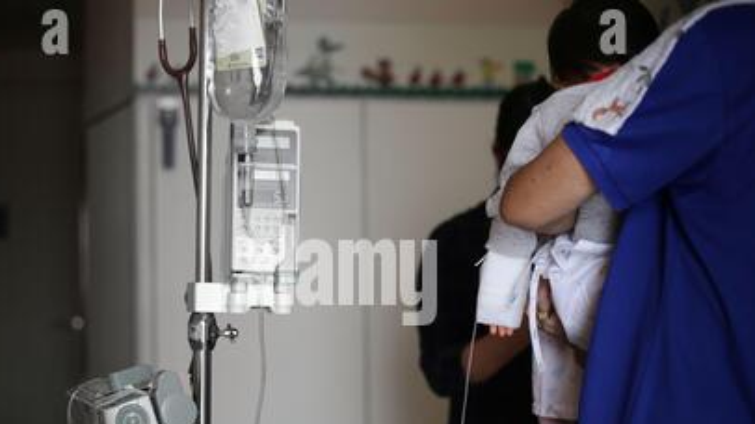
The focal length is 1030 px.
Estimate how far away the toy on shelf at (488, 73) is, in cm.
258.0
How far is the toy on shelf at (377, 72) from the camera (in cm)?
255.5
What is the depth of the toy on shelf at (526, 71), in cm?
253.7
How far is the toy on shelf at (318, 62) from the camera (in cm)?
252.3
